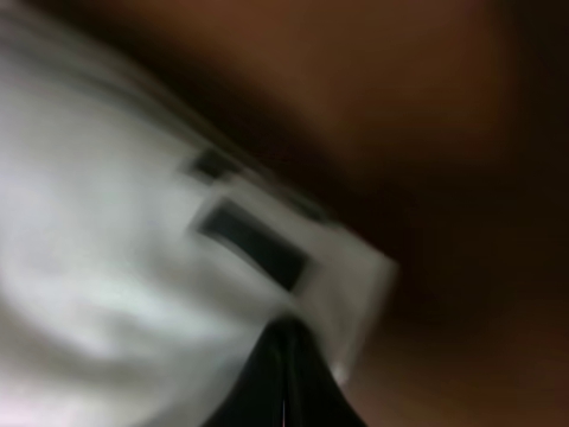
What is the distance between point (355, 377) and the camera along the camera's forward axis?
0.368 ft

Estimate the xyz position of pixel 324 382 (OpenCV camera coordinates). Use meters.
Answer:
(0.007, 0.029, 0.065)

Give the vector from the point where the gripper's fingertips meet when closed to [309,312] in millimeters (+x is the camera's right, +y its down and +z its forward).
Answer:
(7, -6, 15)

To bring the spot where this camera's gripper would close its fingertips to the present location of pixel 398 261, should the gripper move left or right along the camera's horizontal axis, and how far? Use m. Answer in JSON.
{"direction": "right", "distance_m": 0.032}

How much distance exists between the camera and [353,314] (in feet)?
0.357

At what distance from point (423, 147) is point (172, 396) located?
0.347ft

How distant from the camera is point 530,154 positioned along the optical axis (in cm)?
10.1

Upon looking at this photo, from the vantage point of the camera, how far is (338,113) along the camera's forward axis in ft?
0.355

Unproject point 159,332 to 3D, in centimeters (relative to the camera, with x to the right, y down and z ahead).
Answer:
(-3.8, 3.7, 11.8)

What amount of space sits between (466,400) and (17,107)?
16.1 centimetres

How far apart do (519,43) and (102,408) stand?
16.3 cm

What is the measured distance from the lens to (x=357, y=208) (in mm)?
109

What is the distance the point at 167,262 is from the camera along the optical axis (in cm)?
11.6

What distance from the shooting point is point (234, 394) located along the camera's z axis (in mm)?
61

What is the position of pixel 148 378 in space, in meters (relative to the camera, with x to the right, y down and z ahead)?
(-0.042, 0.052, 0.120)

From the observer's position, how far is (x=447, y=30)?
0.102 metres

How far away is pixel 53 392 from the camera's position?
0.124m

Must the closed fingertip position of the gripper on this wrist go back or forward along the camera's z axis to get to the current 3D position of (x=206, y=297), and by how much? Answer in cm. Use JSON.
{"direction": "forward", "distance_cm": 2.0}

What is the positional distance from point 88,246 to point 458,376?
0.383 feet

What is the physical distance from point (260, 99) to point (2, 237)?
0.095 meters

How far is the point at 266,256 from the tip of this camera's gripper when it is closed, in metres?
0.028

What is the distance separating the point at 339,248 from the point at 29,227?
9.9 cm
